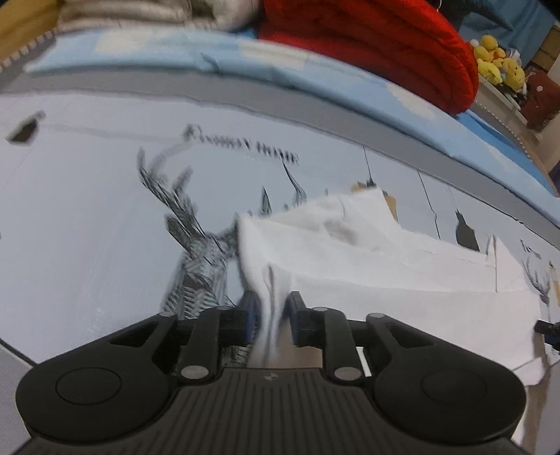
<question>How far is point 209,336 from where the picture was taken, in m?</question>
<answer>0.079 m.</answer>
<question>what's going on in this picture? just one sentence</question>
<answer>a black gripper is at a crumpled white cloth lying on a grey patterned bedspread, with a bundled red fabric further back.</answer>
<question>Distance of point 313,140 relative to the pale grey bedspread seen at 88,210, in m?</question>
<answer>0.256 m.</answer>
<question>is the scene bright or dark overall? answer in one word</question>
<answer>bright</answer>
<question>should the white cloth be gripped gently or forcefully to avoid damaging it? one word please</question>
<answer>gently</answer>
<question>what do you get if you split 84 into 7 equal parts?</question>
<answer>each part is 12.</answer>
